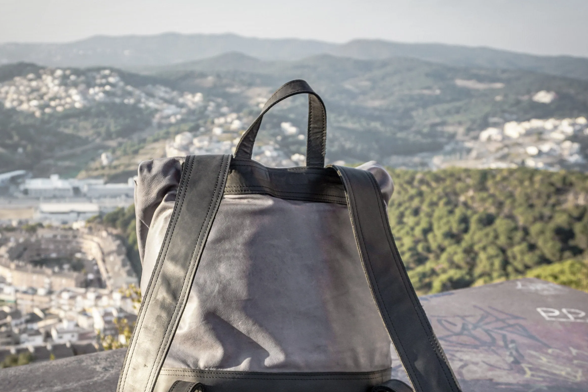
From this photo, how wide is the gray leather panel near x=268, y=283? I'd estimate 31.7 cm.
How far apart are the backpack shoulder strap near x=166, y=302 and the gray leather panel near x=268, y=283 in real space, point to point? About 13.3 cm apart.
